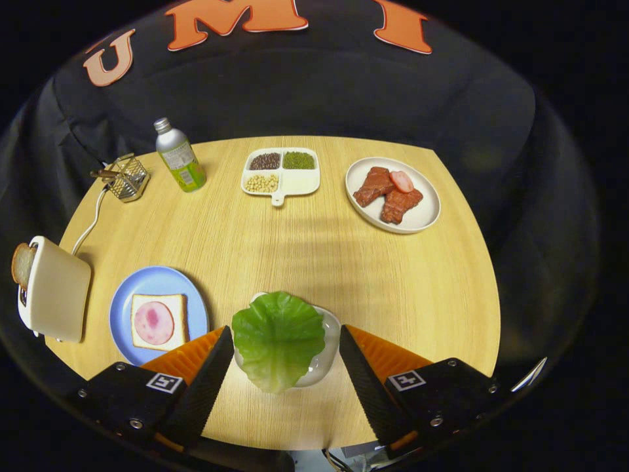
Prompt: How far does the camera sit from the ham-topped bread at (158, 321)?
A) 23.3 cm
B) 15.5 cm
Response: A) 23.3 cm

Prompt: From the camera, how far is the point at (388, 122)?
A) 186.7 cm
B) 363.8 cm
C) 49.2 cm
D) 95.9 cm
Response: C) 49.2 cm

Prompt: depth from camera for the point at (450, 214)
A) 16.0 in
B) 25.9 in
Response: A) 16.0 in

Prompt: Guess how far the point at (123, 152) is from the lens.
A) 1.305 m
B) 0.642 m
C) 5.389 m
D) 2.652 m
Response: B) 0.642 m

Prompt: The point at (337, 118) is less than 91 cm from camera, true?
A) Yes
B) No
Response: A) Yes

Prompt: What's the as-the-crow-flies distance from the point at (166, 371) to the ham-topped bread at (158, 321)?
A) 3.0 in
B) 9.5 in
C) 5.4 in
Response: B) 9.5 in

